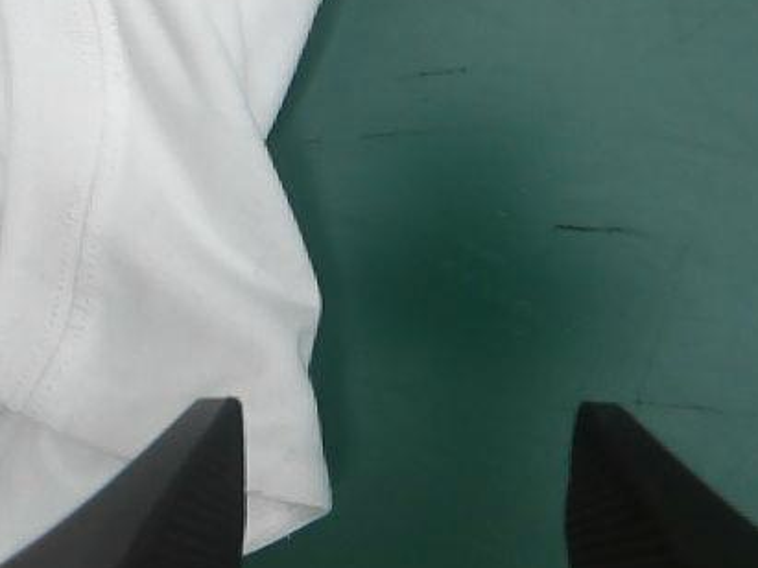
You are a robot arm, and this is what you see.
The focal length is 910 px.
To reach the stitched hem at pixel (87, 196), the hand has to go left.
Measured in the wrist cam image, the stitched hem at pixel (87, 196)'s vertical distance from the end effector's aim line is 0.6 cm up.
For the fingertips to be even with the stitched hem at pixel (87, 196), the arm must advance 9.3 cm.
